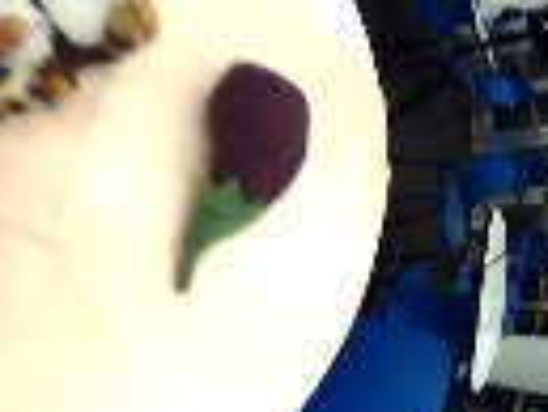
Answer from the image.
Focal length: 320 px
Depth estimate for the spot at pixel <176, 133>, please.

27.3 cm

How far into the scene is the spot at pixel <150, 320>, counting from the camera?

24.3 cm

depth from camera for the spot at pixel <53, 227>

19.0 cm

Work out how far the spot at pixel <240, 129> is from the camera's viewpoint.

26.6 cm

Estimate the distance from the camera to the spot at pixel <57, 397>.

17.7 cm

The spot at pixel <252, 206> and the spot at pixel <40, 256>: which of them is farther from the lens?

the spot at pixel <252, 206>

